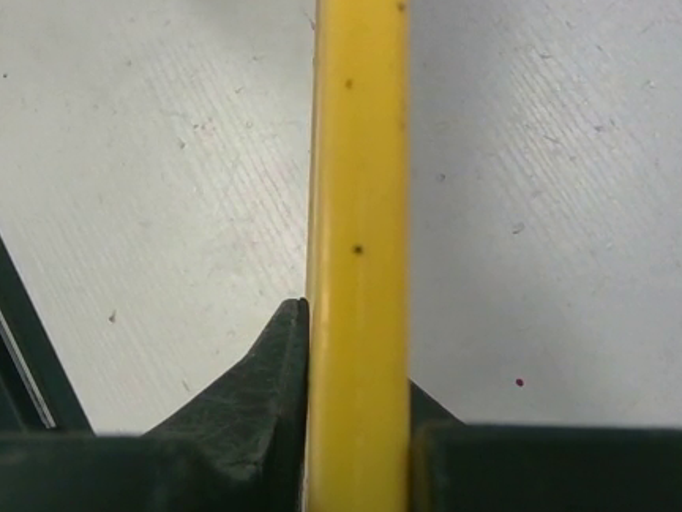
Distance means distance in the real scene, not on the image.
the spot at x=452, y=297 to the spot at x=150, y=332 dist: 14.4 centimeters
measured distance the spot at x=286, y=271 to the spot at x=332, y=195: 22.8 centimeters
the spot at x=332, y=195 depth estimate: 8.2 centimeters
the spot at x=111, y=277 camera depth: 33.3 centimeters
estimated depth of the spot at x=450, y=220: 28.9 centimeters
